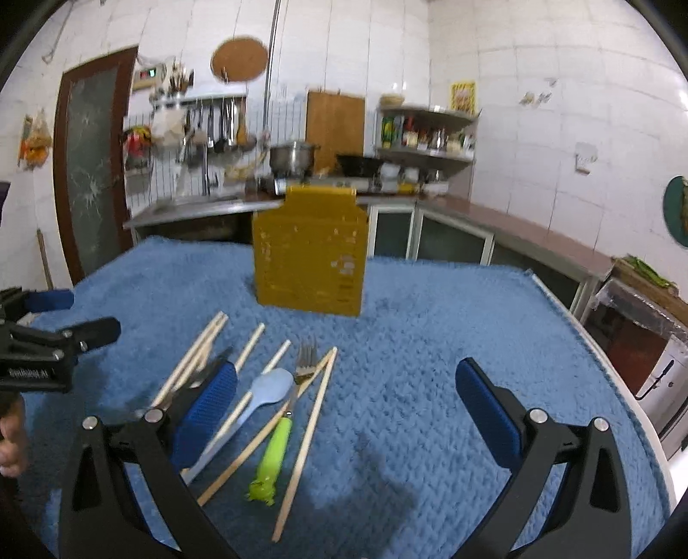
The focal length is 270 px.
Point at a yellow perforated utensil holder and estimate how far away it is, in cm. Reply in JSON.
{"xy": [309, 243], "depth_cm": 32.7}
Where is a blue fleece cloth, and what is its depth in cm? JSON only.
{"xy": [402, 476], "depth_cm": 17.0}
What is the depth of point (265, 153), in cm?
148.0
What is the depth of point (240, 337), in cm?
31.4
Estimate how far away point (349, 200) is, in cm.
37.3
